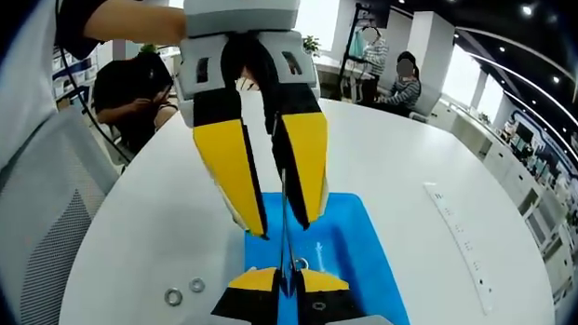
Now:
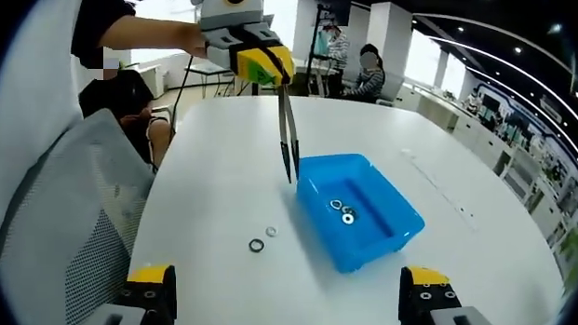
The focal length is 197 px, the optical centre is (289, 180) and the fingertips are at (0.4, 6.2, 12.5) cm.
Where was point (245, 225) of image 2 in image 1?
[176, 271]
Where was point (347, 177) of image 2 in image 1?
[334, 222]
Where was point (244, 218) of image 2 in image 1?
[179, 260]
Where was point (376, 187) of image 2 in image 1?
[363, 246]
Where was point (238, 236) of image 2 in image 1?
[162, 283]
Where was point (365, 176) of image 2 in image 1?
[354, 226]
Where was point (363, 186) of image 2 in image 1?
[349, 241]
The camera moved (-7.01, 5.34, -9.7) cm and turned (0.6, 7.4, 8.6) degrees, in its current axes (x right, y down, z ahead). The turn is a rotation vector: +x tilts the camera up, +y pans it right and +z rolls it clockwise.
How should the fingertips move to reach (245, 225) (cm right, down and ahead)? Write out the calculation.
In image 1: (176, 271)
Lens distortion: too large to triangulate
Depth by eye ~ 24.4 cm
Right of the camera ~ -5.6 cm
Down from the camera ~ 5.8 cm
Offset = (right, down, depth) - fingertips = (-5.6, 5.8, 24.4) - (0.4, 6.2, 12.5) = (-6.0, -0.4, 11.9) cm
Between the fingers? no
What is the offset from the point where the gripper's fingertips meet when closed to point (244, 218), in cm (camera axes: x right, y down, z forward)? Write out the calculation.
In image 1: (179, 260)
Lens distortion: too large to triangulate
Depth by eye ~ 25.4 cm
Right of the camera ~ -6.0 cm
Down from the camera ~ 5.0 cm
Offset = (right, down, depth) - fingertips = (-6.0, 5.0, 25.4) - (0.4, 6.2, 12.5) = (-6.4, -1.2, 12.9) cm
Between the fingers? no
